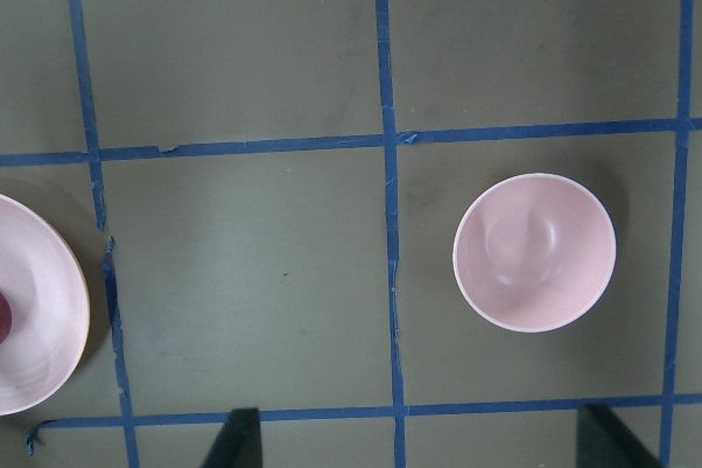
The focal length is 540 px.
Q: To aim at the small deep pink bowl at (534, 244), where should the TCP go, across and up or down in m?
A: right by 0.117m; up by 0.012m
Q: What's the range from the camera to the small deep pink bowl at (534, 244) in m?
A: 0.447m
